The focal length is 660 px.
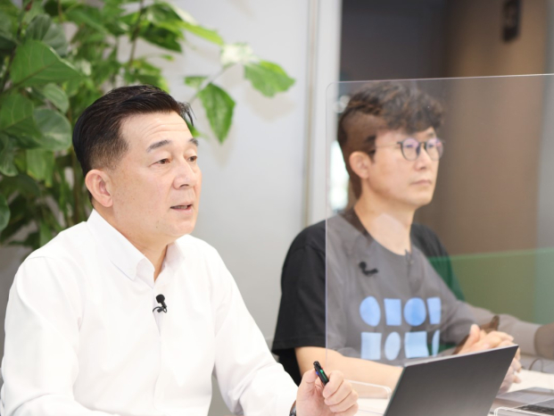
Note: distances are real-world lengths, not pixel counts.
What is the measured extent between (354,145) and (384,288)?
15.6 inches

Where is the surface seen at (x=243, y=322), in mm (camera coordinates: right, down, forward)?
(-85, 287, 1650)

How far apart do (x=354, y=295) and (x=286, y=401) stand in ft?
1.30

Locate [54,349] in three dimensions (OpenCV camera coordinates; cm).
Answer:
(-42, 27, 125)

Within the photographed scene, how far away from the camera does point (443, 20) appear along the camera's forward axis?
10.2 feet

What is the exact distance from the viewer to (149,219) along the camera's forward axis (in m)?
1.45

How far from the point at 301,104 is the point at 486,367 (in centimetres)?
243

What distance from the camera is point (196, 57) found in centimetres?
343

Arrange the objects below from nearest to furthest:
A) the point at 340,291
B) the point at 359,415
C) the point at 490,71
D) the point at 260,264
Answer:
the point at 359,415 < the point at 340,291 < the point at 490,71 < the point at 260,264

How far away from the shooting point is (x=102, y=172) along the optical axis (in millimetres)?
1482

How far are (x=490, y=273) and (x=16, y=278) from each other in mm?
1155

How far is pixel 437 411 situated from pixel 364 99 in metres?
0.91

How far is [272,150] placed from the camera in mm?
3424

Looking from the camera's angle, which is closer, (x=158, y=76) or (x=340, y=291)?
(x=340, y=291)

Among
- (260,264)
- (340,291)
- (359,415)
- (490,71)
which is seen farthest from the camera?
(260,264)

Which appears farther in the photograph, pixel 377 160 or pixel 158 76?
pixel 158 76

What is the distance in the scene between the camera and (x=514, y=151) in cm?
169

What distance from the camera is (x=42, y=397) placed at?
1202mm

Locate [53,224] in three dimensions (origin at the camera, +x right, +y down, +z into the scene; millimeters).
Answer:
(-921, 68, 2721)

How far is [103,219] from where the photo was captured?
4.89 ft

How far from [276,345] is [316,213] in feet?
4.88

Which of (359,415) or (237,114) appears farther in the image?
(237,114)

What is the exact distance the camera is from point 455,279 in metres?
1.78
